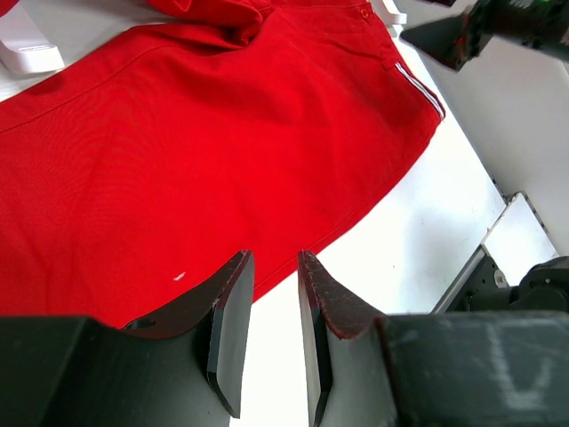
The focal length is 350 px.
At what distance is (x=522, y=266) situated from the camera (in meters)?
0.538

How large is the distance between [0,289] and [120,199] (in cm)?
9.1

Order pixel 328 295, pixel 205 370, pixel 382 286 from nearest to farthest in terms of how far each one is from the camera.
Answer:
pixel 205 370, pixel 328 295, pixel 382 286

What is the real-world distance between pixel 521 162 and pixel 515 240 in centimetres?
14.5

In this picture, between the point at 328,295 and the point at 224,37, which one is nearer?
the point at 328,295

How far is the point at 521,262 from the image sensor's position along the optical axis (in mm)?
539

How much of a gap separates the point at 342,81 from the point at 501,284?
1.180ft

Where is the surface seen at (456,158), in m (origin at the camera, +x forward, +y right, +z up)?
(0.542, 0.266, 0.094)

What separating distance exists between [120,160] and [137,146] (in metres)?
0.019

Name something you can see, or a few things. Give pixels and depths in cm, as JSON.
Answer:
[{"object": "trousers", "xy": [178, 133], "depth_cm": 29.9}]

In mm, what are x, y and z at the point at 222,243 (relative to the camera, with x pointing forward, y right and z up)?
(293, -54, -21)

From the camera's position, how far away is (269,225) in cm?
32.0

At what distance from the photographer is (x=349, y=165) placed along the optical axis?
1.254 feet

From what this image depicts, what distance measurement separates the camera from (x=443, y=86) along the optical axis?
2.010ft

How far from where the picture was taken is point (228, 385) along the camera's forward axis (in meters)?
0.093

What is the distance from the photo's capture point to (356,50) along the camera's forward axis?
45.9 centimetres

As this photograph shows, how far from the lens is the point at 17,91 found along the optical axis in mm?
247

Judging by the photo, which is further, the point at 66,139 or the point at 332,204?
the point at 332,204
